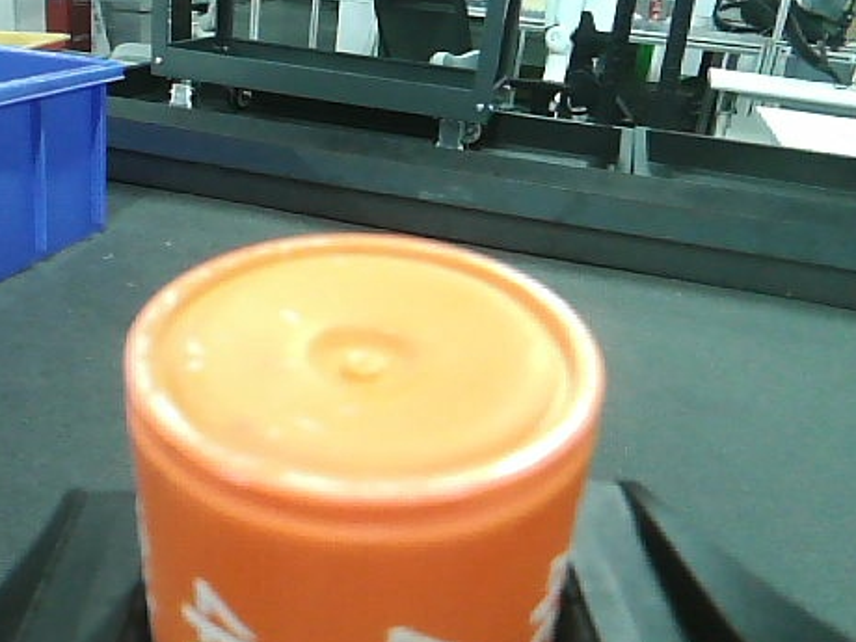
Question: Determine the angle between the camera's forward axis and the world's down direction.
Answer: ~67°

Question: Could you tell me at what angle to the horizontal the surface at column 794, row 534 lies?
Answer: ~0°

